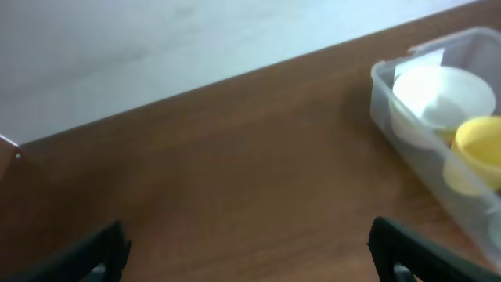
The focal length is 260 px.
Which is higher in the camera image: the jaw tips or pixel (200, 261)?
The jaw tips are higher in the camera image.
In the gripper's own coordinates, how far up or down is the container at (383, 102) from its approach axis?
The gripper should go 3.8 centimeters down.
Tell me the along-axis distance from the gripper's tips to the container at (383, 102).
About 28.4 centimeters along the axis.
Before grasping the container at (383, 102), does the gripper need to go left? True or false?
false
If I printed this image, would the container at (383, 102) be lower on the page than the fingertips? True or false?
False.
